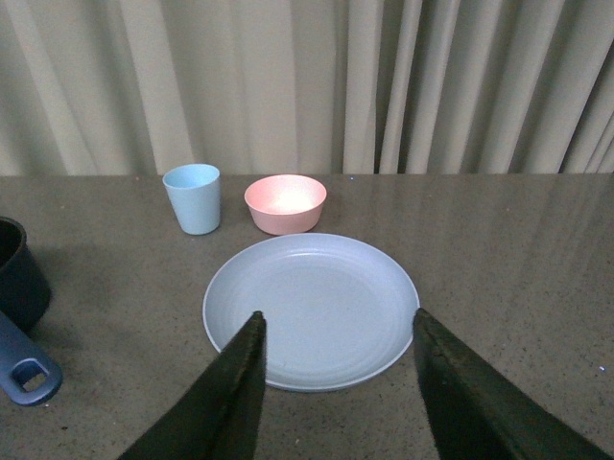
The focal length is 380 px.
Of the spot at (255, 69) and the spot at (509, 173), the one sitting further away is the spot at (509, 173).
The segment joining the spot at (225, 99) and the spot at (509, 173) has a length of fifty-six centimetres.
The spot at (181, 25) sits fifty-nine centimetres from the camera.
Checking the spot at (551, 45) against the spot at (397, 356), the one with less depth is the spot at (397, 356).
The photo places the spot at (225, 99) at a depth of sixty-six centimetres.
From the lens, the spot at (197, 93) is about sixty-six centimetres away.
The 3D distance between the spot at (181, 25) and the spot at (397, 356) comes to fifty-eight centimetres.
